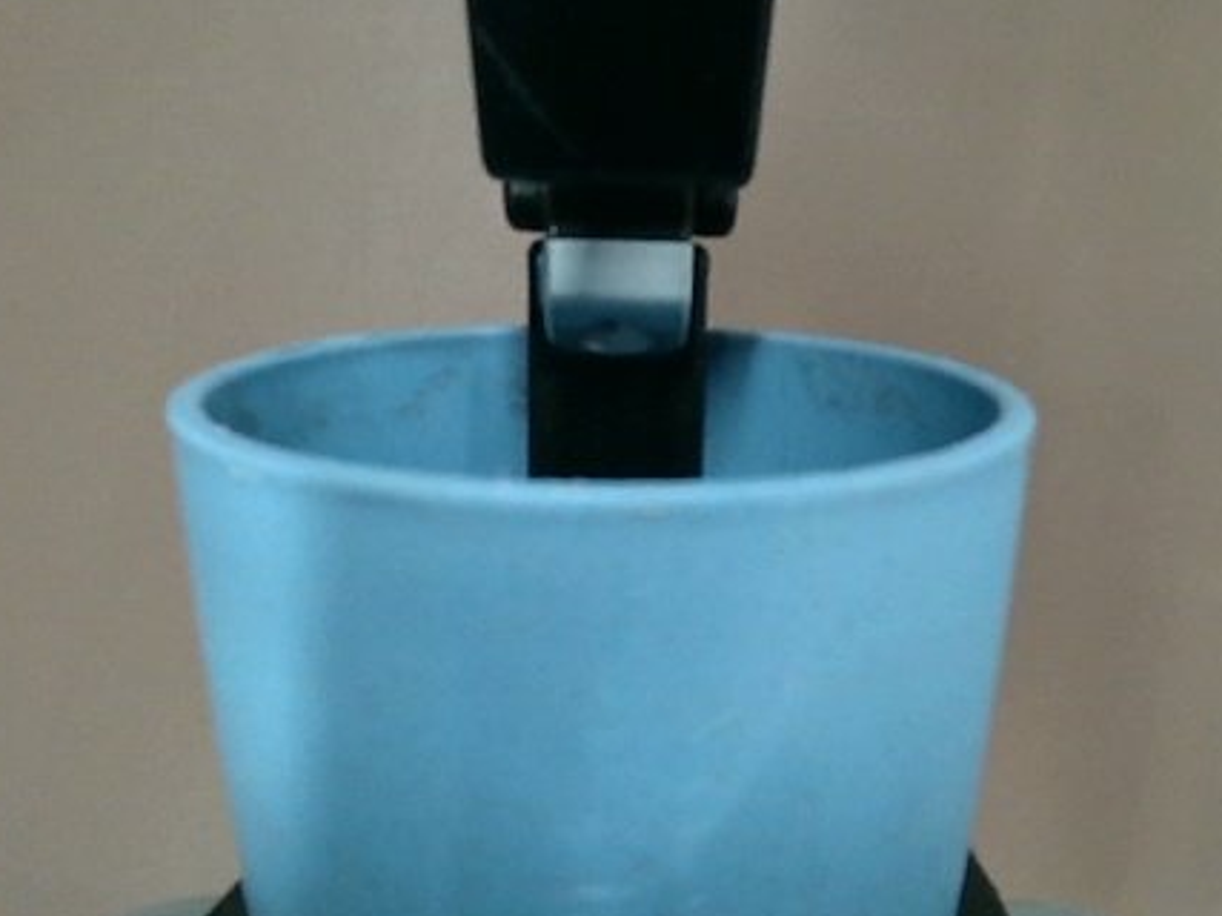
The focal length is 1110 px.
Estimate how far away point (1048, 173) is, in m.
0.625
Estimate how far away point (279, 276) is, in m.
0.570
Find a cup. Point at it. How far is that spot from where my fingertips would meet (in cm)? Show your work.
Where the fingertips would meet: at (631, 864), depth ≈ 16.4 cm
Cup: at (608, 762), depth ≈ 8.1 cm
Forward = object depth - fingertip depth = 8.1 - 16.4 = -8.3 cm
Right of the fingertips ≈ 0.4 cm
Down from the fingertips ≈ -3.9 cm
Straight-line distance = √(forward² + right² + down²) = √((-8.3)² + 0.4² + (-3.9)²) = 9.2 cm
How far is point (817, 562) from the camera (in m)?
0.080
